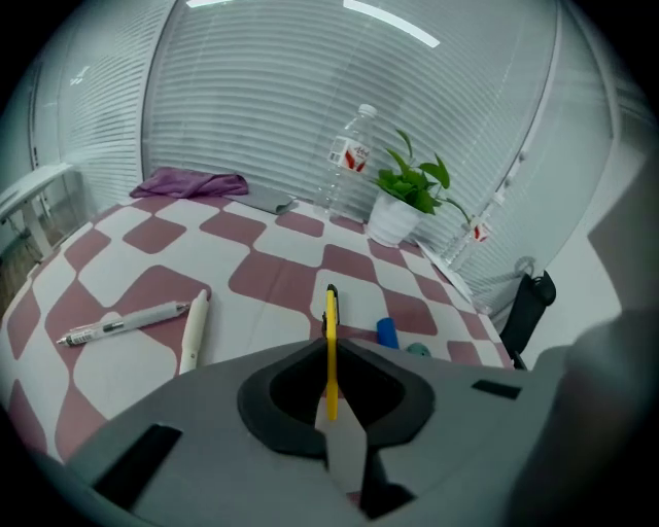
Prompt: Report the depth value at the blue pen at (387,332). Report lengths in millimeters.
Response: 139 mm

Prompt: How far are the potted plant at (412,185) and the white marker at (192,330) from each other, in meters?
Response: 0.33 m

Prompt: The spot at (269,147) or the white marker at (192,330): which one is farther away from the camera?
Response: the spot at (269,147)

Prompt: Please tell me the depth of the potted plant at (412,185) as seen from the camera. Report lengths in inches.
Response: 9 in

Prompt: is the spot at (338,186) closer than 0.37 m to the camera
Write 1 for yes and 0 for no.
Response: 1

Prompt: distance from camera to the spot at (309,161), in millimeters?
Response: 327 mm

